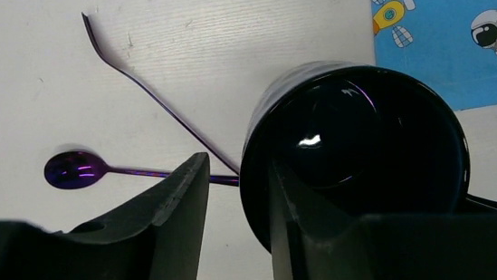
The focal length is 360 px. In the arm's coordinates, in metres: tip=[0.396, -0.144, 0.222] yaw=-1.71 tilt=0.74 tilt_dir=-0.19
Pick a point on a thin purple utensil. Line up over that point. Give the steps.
Thin purple utensil: at (137, 81)
Spot straight below the gripper: (236, 107)
Error right in the image ≈ -0.095 m
Error up in the image ≈ 0.025 m
Image right, in the arm's axes = (cos(yaw), sin(yaw)) = (cos(-1.71), sin(-1.71)) = (-0.139, -0.990)
Image up, in the arm's axes = (-sin(yaw), cos(yaw)) = (0.990, -0.139)
Move = error right * image right + error up * image up = -0.095 * (-0.139, -0.990) + 0.025 * (0.990, -0.139) = (0.038, 0.091) m
Goal = tip + move = (0.396, -0.144) + (0.038, 0.091) = (0.434, -0.053) m
Length of the move = sqrt(0.038^2 + 0.091^2) = 0.099 m
Lined up before moving (within 0.02 m)? 0.099 >= 0.02, so no
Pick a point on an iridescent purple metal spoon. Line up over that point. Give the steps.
Iridescent purple metal spoon: at (73, 168)
Spot straight below the gripper: (236, 107)
Error right in the image ≈ -0.156 m
Error up in the image ≈ -0.057 m
Image right, in the arm's axes = (cos(yaw), sin(yaw)) = (cos(-1.71), sin(-1.71)) = (-0.139, -0.990)
Image up, in the arm's axes = (-sin(yaw), cos(yaw)) = (0.990, -0.139)
Move = error right * image right + error up * image up = -0.156 * (-0.139, -0.990) + (-0.057) * (0.990, -0.139) = (-0.035, 0.162) m
Goal = tip + move = (0.396, -0.144) + (-0.035, 0.162) = (0.361, 0.018) m
Length of the move = sqrt((-0.035)^2 + 0.162^2) = 0.166 m
Lined up before moving (within 0.02 m)? 0.166 >= 0.02, so no
